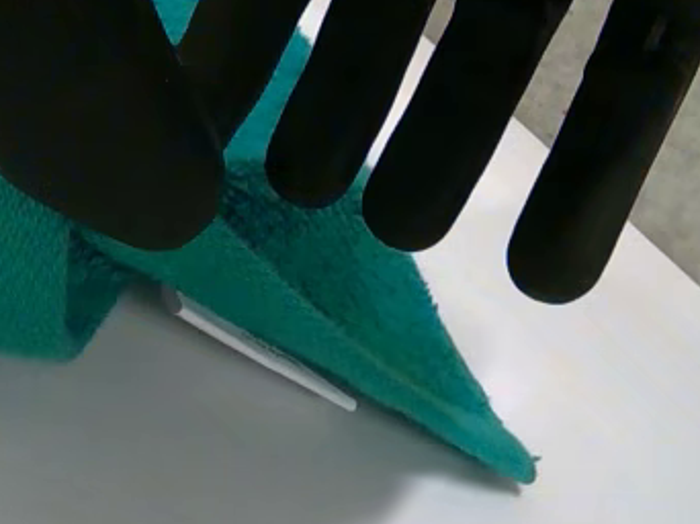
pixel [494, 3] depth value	0.131 meters
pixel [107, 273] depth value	0.146 meters
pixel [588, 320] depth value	0.311 meters
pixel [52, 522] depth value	0.109 meters
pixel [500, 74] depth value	0.132 meters
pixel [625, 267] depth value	0.422 meters
